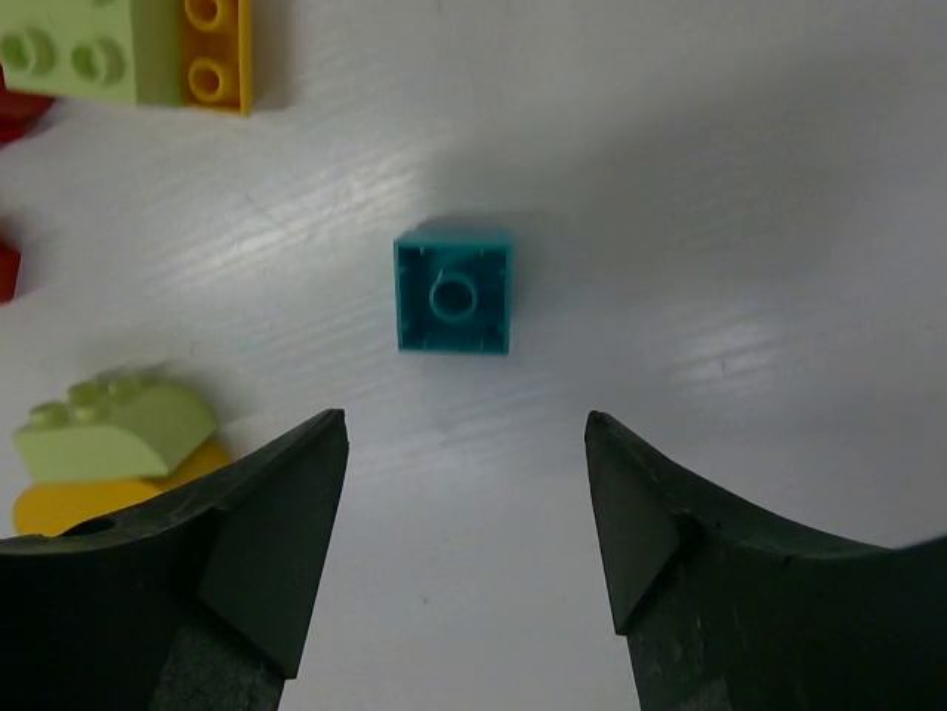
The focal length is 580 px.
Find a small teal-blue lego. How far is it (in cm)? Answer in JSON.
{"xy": [452, 273], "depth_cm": 15.6}
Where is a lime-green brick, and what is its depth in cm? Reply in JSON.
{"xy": [126, 425], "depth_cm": 17.4}
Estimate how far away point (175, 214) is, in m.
0.179
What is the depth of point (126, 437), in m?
0.173
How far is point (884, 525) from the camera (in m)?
0.199
